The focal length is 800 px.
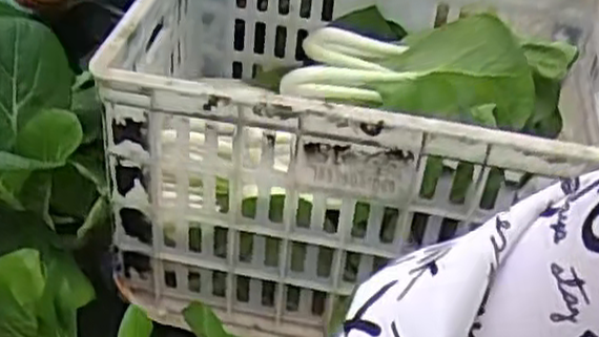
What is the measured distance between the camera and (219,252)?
848 mm

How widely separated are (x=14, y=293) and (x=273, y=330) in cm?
30.8

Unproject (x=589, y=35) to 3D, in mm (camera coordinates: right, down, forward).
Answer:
(330, -153, 940)

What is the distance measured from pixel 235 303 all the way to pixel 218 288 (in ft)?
0.089

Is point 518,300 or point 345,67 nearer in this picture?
point 518,300

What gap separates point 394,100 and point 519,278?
2.056 ft

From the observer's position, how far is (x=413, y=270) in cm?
30.3

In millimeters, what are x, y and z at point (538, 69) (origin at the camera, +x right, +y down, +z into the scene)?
(263, -109, 905)

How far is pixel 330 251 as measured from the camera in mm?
806

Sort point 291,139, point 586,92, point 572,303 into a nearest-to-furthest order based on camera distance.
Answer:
point 572,303 < point 291,139 < point 586,92

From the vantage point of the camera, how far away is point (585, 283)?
0.809 ft

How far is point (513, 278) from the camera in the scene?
0.887 ft

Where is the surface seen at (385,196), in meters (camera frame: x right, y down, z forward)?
(0.080, 0.027, 0.764)

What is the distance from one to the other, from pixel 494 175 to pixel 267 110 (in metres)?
0.208

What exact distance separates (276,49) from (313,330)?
1.394 feet

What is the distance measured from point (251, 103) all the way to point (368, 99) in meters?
0.236

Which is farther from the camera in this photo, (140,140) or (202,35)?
(202,35)

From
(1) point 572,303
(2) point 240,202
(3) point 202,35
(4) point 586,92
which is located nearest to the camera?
(1) point 572,303

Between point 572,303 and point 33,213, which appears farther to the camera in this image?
point 33,213

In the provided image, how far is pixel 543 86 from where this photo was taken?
91.2 cm

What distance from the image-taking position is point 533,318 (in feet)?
0.852

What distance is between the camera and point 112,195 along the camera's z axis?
831mm

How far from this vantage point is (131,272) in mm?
901
